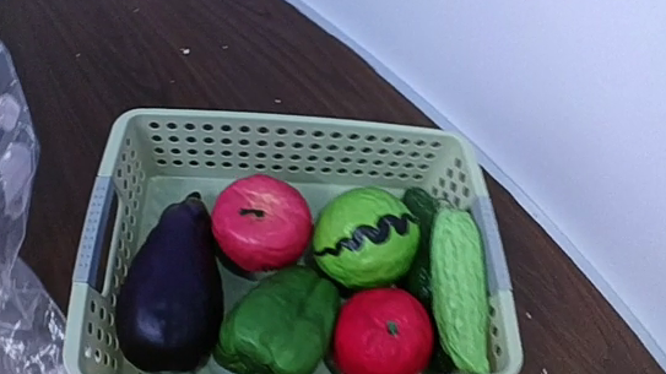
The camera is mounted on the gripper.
Prompt: Who's closer to the camera, the green pepper seen at (x=280, y=324) or the red fruit seen at (x=261, y=220)?
Response: green pepper

Prompt: what is distance of the eggplant seen at (x=169, y=287) to the camera
In cm, please.
Response: 24.9

Prompt: Tell me how wide the red fruit seen at (x=261, y=220) is. In cm, please.
Response: 7.1

Prompt: How far is the cucumber seen at (x=458, y=269) from where the picture was taken? In cm, please.
Response: 28.1

Prompt: Tell me the distance from the viewpoint to the black squiggle seen at (x=366, y=236). In cm, please.
Response: 28.2

